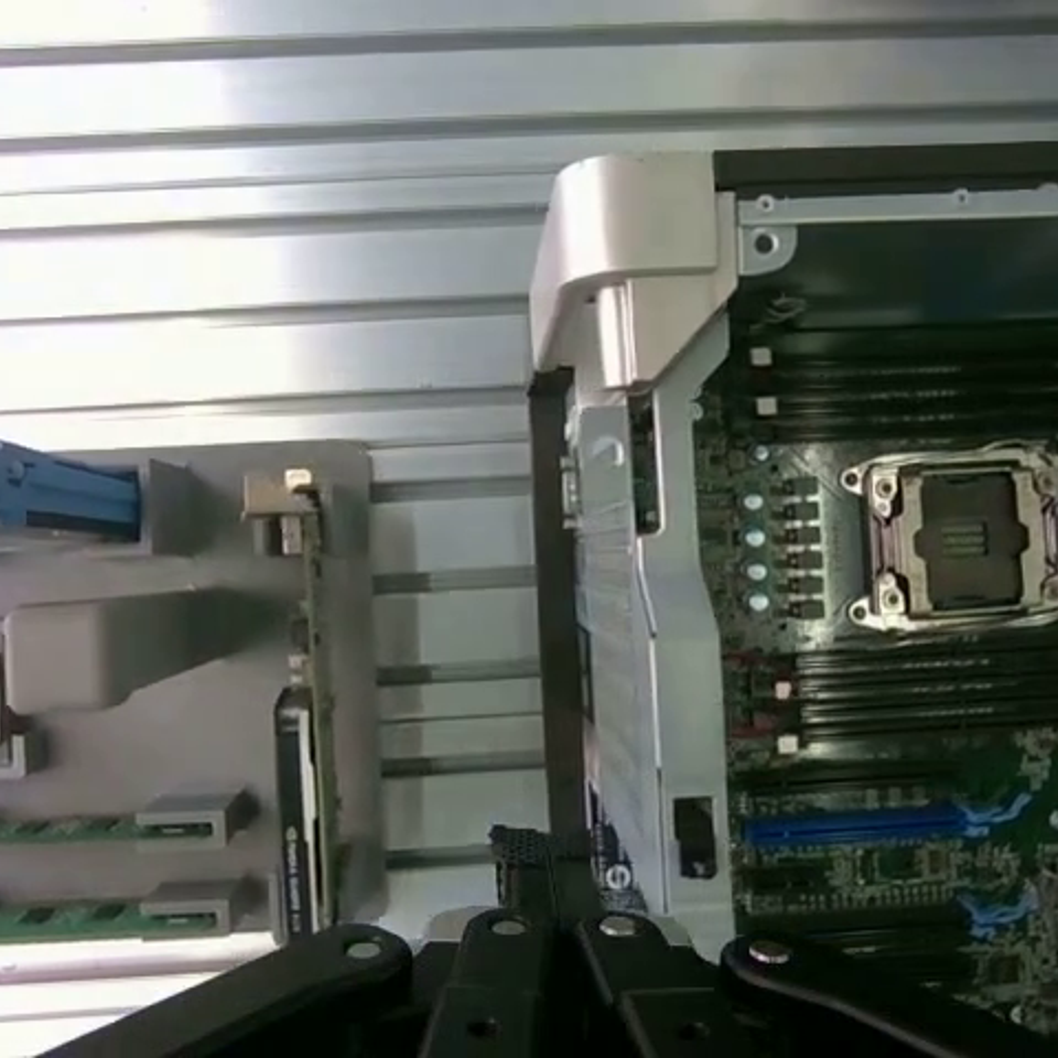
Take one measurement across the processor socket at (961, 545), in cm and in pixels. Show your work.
True size ≈ 7.4 cm
Endpoints: (957, 452), (966, 628)
Apparent size = √((966 - 957)² + (628 - 452)²) = 176 px
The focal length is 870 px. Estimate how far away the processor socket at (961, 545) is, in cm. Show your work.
Distance from the camera = focal length · true size / apparent size = 870 · 7.4 / 176 = 36.6 cm
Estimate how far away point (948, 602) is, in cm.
36.1
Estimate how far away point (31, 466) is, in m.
0.253
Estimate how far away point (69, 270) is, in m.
0.378
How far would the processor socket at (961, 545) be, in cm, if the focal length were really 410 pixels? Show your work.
Distance from the camera = focal length · true size / apparent size = 410 · 7.4 / 176 = 17.2 cm
